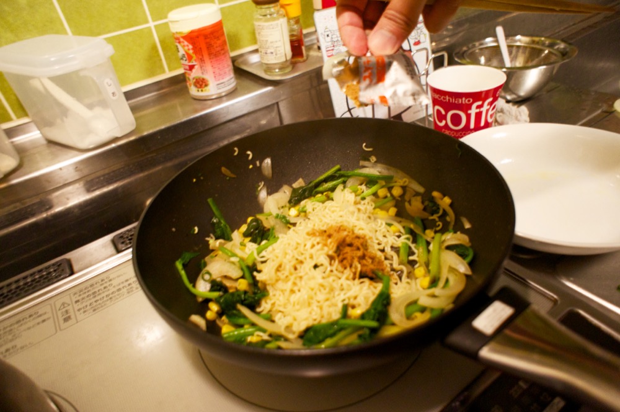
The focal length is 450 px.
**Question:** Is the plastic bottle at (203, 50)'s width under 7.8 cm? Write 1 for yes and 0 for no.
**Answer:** 1

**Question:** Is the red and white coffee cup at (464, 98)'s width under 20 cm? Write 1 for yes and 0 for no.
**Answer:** 1

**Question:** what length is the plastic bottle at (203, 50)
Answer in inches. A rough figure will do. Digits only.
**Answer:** 4

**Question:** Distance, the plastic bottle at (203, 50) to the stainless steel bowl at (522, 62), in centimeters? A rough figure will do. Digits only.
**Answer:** 51

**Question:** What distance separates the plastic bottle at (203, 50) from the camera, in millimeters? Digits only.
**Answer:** 537

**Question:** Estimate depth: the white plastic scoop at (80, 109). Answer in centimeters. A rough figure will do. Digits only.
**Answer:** 49

